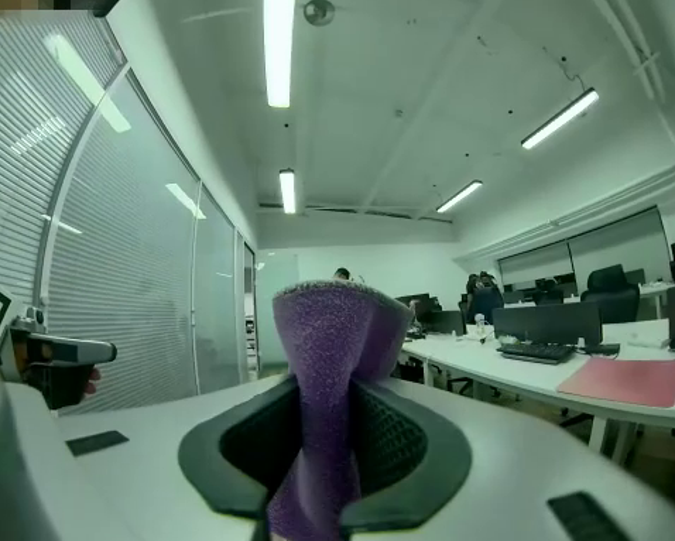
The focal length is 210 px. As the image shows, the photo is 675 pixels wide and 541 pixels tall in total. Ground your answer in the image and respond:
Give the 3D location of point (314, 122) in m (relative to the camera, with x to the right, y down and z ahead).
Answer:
(-0.314, -2.062, 2.603)

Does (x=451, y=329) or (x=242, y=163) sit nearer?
(x=451, y=329)

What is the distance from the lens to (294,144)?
10.059ft

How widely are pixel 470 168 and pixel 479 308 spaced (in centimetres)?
272.7

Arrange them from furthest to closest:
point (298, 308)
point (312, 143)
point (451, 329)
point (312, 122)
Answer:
point (312, 143) > point (312, 122) > point (451, 329) > point (298, 308)

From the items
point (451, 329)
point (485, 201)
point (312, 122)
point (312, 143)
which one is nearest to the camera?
point (451, 329)

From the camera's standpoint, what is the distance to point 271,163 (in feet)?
11.322

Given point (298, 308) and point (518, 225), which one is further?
point (518, 225)

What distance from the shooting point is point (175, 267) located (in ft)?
4.302

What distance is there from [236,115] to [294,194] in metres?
1.398

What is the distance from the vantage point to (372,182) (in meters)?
4.113

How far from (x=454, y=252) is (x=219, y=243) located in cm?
536.2

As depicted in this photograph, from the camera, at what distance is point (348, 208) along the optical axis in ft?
15.392

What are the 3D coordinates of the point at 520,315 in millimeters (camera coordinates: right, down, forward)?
(1246, 311, 1195)

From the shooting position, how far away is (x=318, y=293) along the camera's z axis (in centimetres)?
9.4

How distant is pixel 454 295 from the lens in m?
4.890

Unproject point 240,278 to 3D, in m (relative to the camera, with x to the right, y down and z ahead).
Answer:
(-1.410, 0.127, 2.953)

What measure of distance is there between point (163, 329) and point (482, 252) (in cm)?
550.5

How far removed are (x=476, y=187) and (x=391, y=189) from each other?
1750 millimetres

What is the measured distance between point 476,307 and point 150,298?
10.411 ft

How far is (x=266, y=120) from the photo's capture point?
2.540 meters

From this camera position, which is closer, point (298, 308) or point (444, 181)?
point (298, 308)

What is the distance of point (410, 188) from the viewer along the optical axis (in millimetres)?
4278
